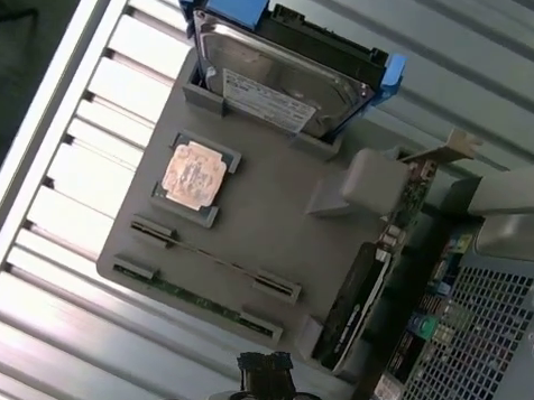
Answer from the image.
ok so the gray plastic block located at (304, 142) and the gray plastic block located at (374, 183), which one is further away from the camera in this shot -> The gray plastic block located at (304, 142).
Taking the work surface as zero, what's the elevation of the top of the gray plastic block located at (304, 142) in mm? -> Approximately 47 mm.
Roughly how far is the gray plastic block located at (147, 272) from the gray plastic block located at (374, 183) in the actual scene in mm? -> Approximately 188 mm.
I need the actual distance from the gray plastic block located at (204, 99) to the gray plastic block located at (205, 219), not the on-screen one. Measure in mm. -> Approximately 93 mm.
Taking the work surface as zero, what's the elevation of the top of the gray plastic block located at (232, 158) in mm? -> Approximately 21 mm.
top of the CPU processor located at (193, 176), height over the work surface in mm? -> Approximately 23 mm.
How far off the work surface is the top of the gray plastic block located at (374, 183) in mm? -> Approximately 147 mm.
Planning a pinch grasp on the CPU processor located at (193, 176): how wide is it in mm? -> Approximately 44 mm.
